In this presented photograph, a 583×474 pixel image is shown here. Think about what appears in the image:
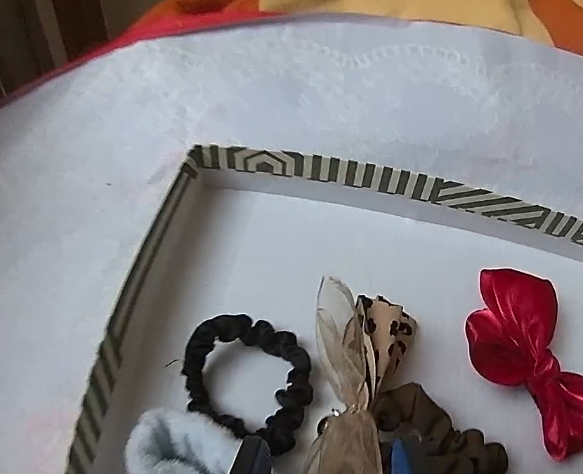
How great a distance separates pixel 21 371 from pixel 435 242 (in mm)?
255

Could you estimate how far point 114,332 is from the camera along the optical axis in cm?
18.2

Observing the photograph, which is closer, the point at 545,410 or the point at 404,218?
the point at 545,410

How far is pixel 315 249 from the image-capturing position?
24.8 cm

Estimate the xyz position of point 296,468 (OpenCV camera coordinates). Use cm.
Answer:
(0.1, 10.2, 17.2)

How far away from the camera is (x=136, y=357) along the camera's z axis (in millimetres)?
197

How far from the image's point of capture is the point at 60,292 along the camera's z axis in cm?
23.0

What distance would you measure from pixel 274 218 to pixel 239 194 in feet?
0.097

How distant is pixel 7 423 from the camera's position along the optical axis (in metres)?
0.180

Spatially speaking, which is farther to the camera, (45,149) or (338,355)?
(45,149)

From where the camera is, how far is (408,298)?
0.230 m

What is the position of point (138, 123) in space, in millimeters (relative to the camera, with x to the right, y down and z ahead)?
(-110, -86, 293)

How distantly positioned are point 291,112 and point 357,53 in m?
0.075

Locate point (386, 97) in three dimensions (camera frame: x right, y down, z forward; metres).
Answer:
(0.065, -0.103, 0.295)

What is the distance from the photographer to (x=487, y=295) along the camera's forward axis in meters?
0.213

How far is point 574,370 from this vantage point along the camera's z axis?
0.203 metres

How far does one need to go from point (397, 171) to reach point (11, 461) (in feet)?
0.870

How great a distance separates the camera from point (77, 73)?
31.5 centimetres

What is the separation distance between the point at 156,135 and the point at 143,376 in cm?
17.0

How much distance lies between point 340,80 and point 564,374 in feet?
0.792

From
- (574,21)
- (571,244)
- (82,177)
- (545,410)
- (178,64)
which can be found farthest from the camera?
(574,21)

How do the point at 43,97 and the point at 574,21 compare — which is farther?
the point at 574,21

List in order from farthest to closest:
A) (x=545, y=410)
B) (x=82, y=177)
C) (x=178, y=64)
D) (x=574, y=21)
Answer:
1. (x=574, y=21)
2. (x=178, y=64)
3. (x=82, y=177)
4. (x=545, y=410)
